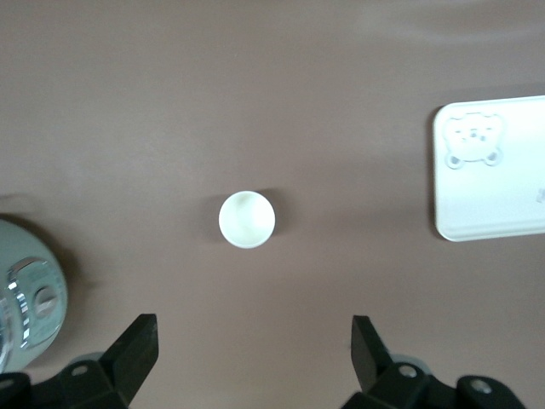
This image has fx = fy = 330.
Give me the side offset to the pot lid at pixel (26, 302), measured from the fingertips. left by 0.314 m
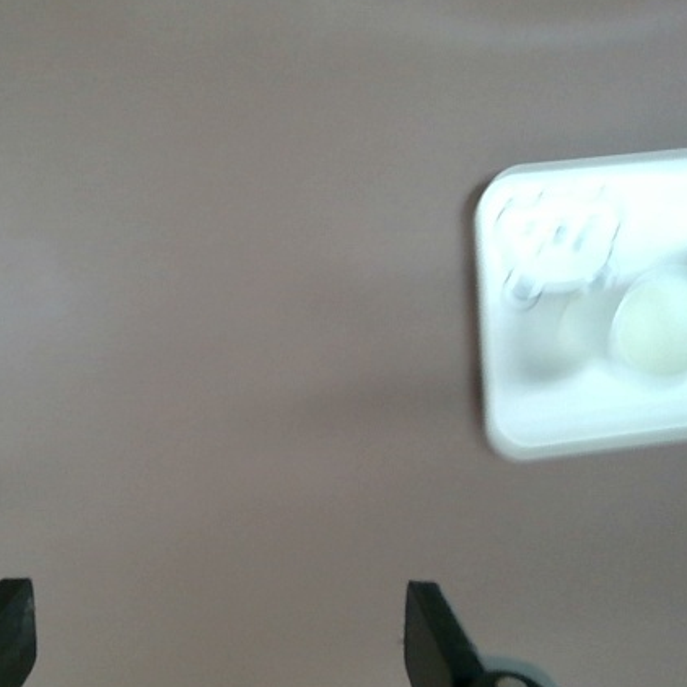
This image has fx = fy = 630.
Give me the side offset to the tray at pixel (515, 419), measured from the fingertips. right by 0.215 m
